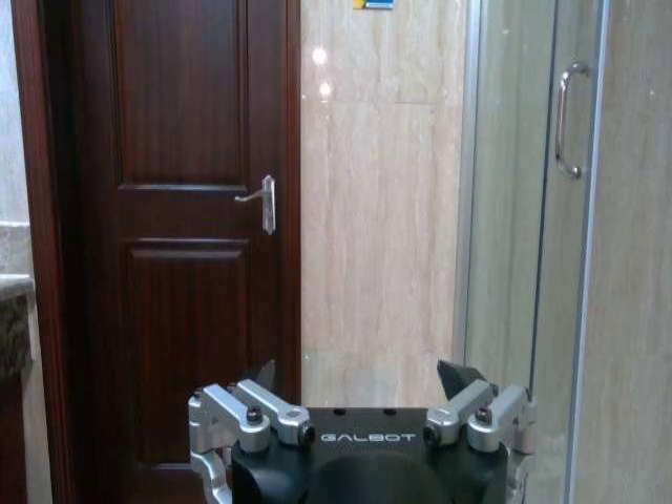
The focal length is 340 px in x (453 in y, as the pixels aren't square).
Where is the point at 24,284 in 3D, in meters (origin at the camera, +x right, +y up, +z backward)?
(-0.911, -0.062, -0.978)

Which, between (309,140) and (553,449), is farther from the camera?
(309,140)

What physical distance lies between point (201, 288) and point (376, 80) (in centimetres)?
75.1

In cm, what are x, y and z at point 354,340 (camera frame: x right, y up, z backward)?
(4.6, -19.8, -106.0)

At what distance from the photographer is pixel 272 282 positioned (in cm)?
113.5

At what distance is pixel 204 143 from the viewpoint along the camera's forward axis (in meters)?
1.10

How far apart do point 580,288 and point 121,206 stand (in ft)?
4.14

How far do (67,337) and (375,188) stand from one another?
1012 mm

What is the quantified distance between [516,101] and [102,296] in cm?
130.2

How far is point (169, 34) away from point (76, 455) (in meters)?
1.06

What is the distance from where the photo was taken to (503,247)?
2.727 ft

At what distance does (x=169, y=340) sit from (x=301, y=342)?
1.520 feet

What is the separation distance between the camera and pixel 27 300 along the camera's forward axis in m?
1.00

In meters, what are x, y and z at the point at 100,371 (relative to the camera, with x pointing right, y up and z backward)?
(-0.812, -0.294, -1.144)

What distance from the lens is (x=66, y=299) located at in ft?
3.41

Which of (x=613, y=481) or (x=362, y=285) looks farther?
(x=362, y=285)

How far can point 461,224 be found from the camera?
40.64 inches

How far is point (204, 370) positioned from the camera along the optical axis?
1150 mm

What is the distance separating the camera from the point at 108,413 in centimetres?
115.7

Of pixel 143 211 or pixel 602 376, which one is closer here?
pixel 602 376

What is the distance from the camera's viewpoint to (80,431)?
43.20 inches
